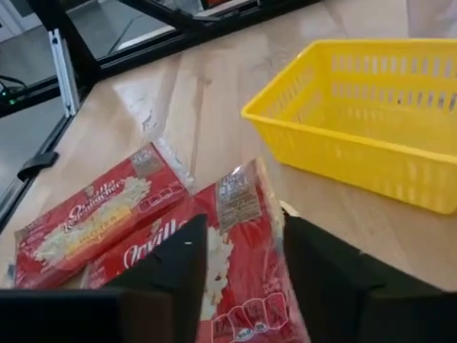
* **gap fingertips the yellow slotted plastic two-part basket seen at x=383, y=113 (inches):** 8
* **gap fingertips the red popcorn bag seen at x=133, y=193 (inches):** 7
